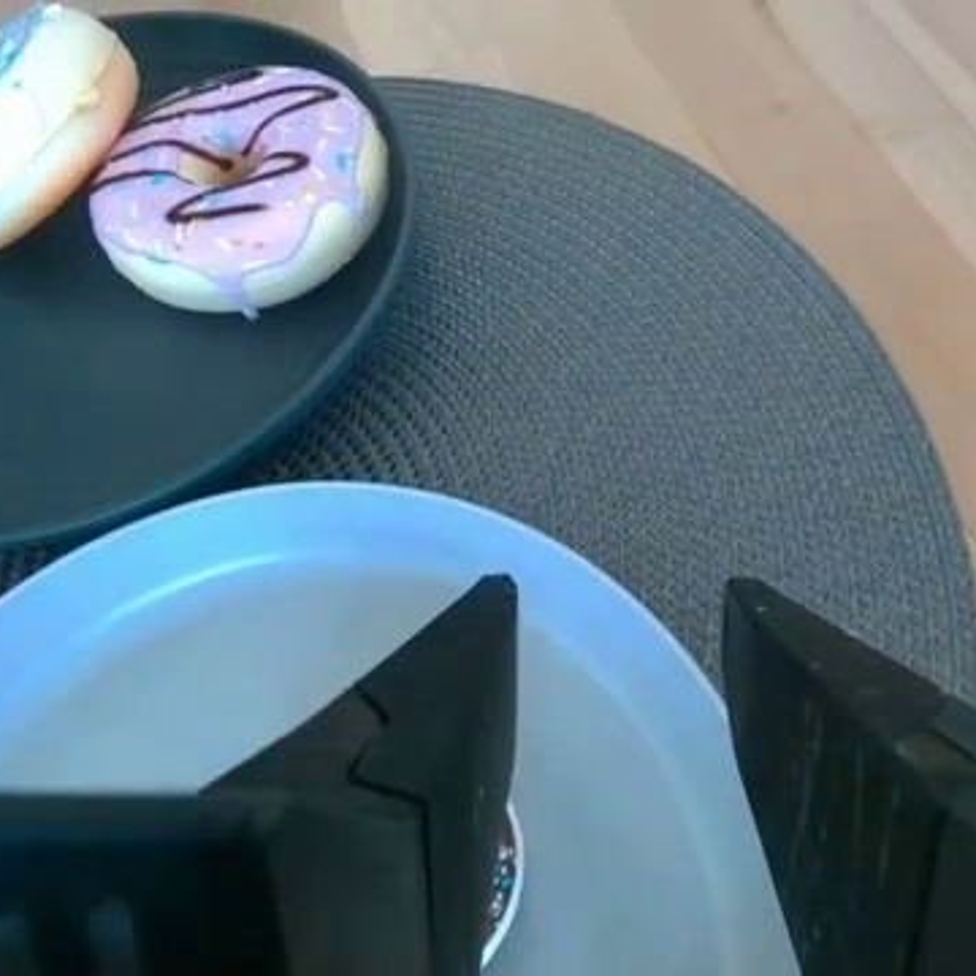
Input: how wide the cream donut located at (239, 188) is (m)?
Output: Around 0.080 m.
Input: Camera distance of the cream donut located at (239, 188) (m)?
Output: Around 0.232 m.
